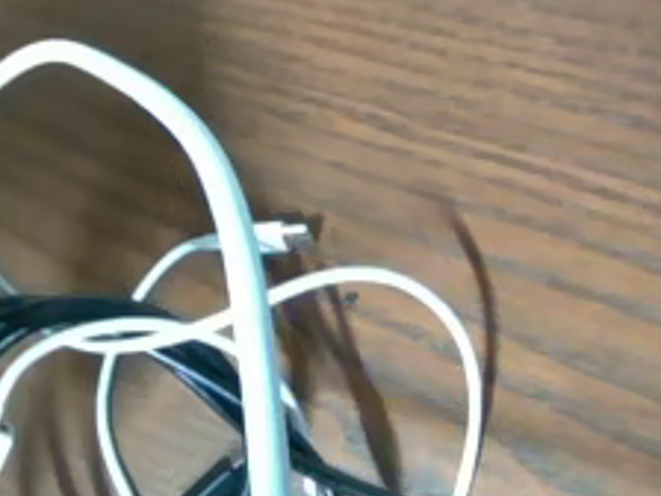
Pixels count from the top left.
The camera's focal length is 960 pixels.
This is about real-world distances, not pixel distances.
Going straight from the point at (656, 397) to the point at (281, 113) covers one hundred twenty-six millimetres.
The scene depth at the point at (320, 39) is two hundred seventy-nine millimetres.
In this photo, of the point at (281, 113) and the point at (588, 479), the one closer to the camera is the point at (588, 479).
The camera sees the point at (656, 397) at a depth of two hundred thirty-five millimetres.
By my estimate, the point at (656, 343) is two hundred thirty-seven millimetres from the camera.
